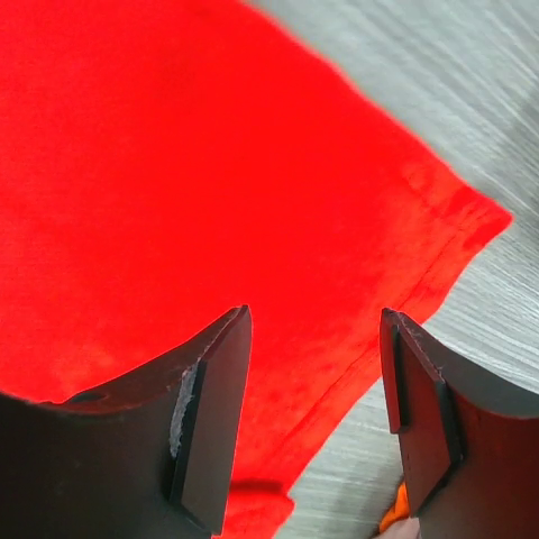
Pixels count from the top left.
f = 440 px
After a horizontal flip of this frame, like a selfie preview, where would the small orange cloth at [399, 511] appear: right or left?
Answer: Left
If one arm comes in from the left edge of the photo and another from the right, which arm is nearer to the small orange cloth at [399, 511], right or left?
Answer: Right
